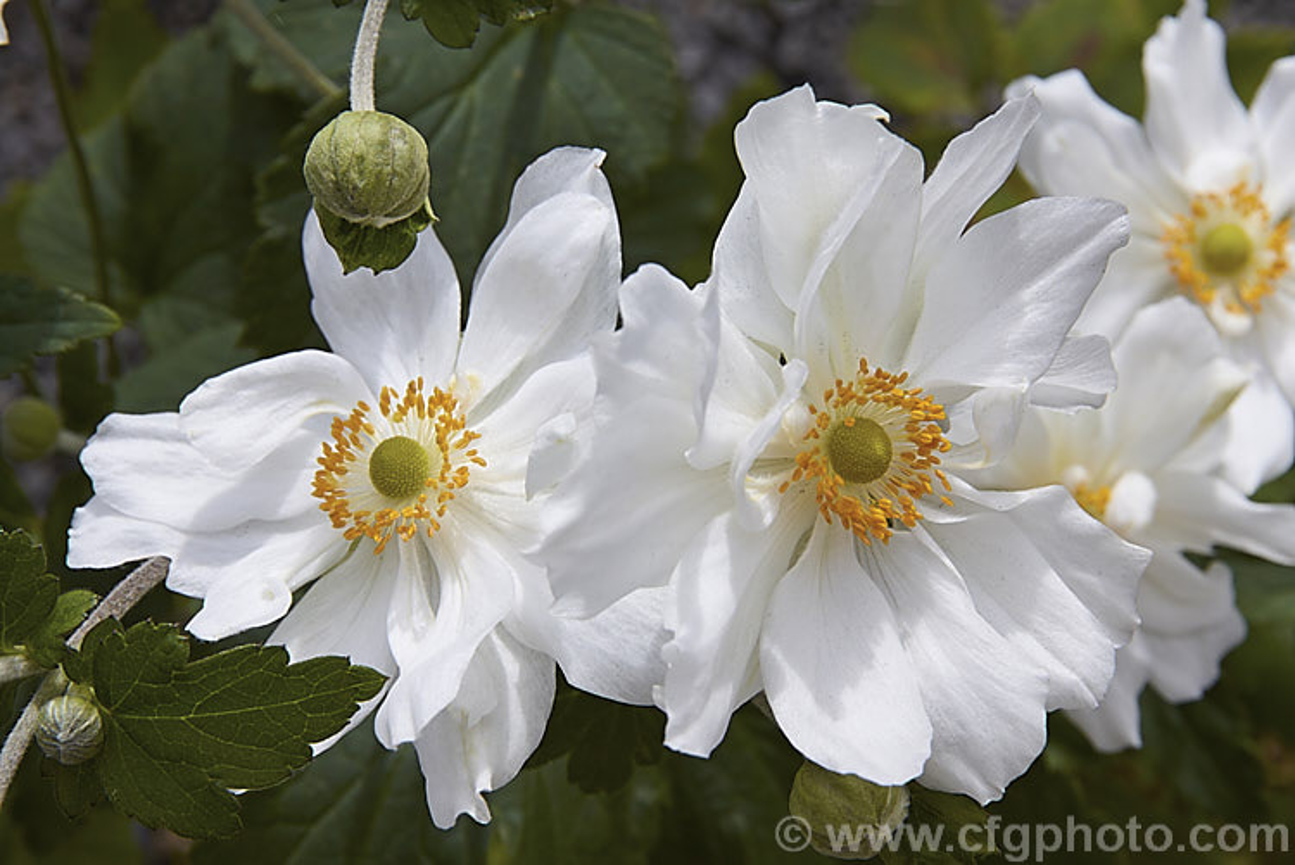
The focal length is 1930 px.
Question: How much length does the white flower petal seen at (639, 453) have? Use millimeters.
Answer: 39

Question: From this photo, how wide is the flower bud seen at (368, 168)? Use millimeters.
Answer: 15

Question: Find the true width of the large green leaf seen at (208, 722). Use millimeters.
Answer: 26

Question: What distance is the white anemone flower seen at (857, 456) from the camera at? Use millimeters.
Answer: 241

